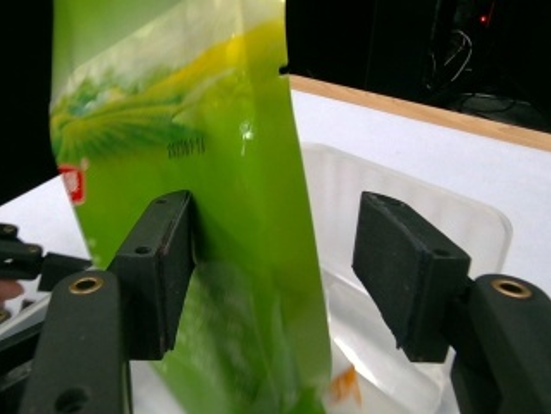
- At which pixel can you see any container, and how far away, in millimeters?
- (448, 214), 183mm
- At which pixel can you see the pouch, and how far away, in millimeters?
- (222, 214), 92mm
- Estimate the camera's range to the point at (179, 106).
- 95mm
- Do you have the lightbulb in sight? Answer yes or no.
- no
